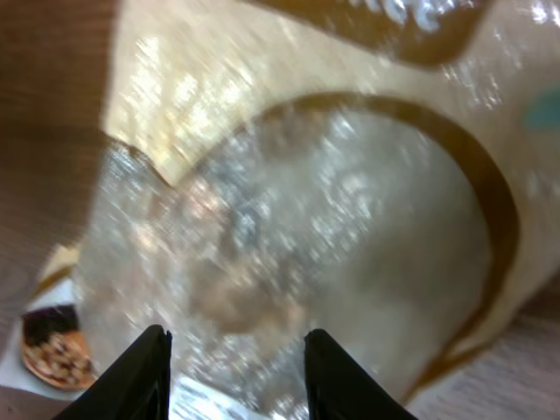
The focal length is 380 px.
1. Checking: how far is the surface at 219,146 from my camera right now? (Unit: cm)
13.1
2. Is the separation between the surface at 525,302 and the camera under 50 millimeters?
No
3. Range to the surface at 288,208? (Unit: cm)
12.3
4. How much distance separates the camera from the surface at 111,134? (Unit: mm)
159
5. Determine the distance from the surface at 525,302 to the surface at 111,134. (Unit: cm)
15.8
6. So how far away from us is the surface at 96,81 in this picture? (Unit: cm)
15.8
